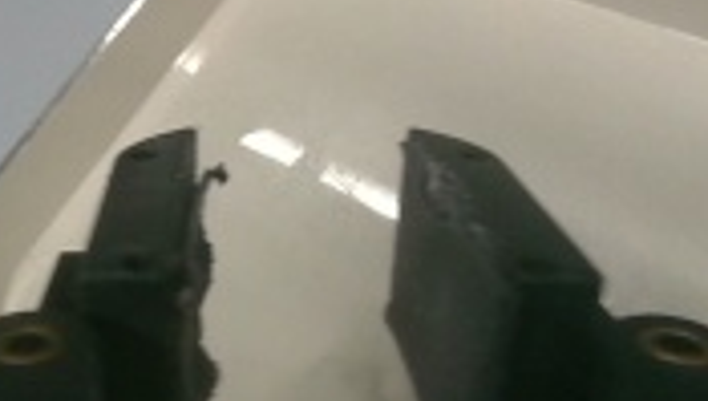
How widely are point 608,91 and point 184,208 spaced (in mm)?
126

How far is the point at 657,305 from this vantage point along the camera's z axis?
0.556ft

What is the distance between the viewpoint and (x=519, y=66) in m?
0.199

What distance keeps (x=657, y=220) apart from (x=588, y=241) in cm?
1.3

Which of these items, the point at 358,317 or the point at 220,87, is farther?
the point at 220,87

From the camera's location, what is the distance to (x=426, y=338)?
0.099 m

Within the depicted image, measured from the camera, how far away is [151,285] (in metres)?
0.076

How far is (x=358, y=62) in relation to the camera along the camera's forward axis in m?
0.206

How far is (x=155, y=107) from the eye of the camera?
0.209m

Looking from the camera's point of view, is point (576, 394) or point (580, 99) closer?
point (576, 394)

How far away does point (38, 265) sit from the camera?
0.631 feet

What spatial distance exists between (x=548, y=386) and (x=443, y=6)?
0.470 feet

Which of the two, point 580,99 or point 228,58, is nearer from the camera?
point 580,99

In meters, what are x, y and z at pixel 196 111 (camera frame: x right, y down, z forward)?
(-0.038, -0.021, 0.207)

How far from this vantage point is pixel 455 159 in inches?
4.17

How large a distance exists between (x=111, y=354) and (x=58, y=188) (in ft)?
0.427

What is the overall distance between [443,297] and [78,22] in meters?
0.170

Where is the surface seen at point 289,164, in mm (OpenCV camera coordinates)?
(-15, -8, 196)

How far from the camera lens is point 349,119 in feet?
0.654

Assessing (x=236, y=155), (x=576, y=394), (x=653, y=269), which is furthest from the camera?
(x=236, y=155)

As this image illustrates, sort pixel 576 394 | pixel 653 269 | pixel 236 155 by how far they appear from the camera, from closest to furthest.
pixel 576 394, pixel 653 269, pixel 236 155

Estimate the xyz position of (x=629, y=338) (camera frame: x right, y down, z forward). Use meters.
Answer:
(0.022, 0.011, 0.076)

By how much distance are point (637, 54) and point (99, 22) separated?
0.133m
